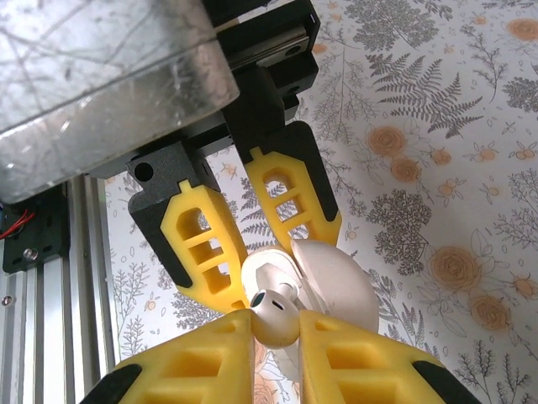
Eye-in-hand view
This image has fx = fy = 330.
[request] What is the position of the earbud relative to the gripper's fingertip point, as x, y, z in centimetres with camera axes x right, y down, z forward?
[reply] 0.0, -0.4, -0.7
